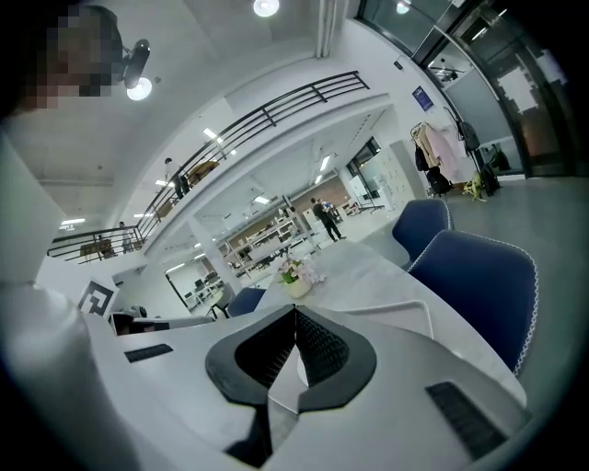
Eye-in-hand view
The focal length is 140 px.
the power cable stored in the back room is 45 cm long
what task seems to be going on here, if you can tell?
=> no clear task yet, gripper is just facing a table
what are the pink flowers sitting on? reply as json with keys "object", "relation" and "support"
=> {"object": "pink flowers", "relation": "on", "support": "white table"}
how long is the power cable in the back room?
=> 45 cm
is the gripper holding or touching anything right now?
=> nothing that i can see
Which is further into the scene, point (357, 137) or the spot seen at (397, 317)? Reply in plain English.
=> Of point (357, 137) and the spot seen at (397, 317), the more distant from the viewpoint is point (357, 137).
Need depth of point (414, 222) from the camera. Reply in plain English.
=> The depth of point (414, 222) is 0.59 m.
